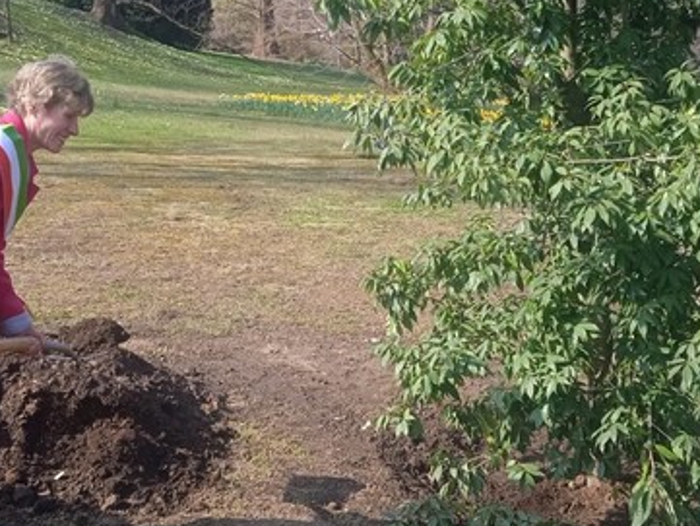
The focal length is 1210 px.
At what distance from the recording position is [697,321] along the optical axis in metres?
3.74

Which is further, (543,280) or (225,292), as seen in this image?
(225,292)

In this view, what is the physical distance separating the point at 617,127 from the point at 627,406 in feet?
3.00

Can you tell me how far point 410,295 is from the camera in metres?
4.29

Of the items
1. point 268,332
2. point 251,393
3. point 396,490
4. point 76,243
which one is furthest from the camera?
point 76,243

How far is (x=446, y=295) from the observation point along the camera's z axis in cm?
433

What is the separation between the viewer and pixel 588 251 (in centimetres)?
381

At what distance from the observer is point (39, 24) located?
36861 mm

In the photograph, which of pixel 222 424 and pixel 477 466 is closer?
pixel 477 466

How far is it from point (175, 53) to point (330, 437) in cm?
3531

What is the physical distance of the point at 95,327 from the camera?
5627 millimetres

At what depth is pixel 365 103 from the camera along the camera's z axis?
4069mm

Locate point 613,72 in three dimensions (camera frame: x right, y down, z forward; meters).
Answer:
(0.80, -0.58, 3.73)

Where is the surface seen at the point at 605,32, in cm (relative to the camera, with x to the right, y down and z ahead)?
(85, -76, 404)

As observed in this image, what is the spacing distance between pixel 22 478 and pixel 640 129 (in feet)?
8.48

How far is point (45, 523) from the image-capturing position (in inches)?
166

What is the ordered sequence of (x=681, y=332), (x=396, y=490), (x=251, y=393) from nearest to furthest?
1. (x=681, y=332)
2. (x=396, y=490)
3. (x=251, y=393)

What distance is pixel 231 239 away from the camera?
9.73m

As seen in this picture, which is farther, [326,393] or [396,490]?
[326,393]

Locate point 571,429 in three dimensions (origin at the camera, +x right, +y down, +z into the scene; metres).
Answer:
(0.72, 0.55, 4.04)

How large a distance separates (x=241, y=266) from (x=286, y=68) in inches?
1287

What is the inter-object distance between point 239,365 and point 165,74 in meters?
28.4

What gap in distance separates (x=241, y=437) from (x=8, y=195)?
1.83m
